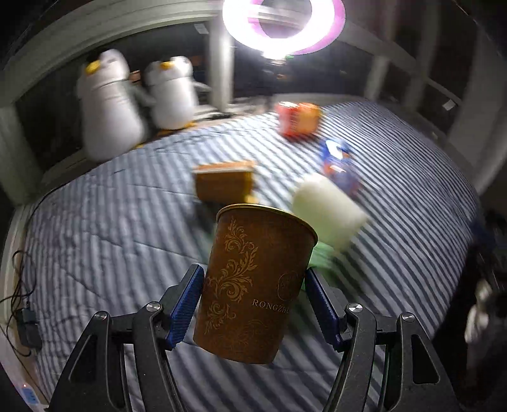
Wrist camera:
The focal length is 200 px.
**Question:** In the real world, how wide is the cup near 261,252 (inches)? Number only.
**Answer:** 2.1

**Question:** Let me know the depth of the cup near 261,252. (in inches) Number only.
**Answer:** 3.8

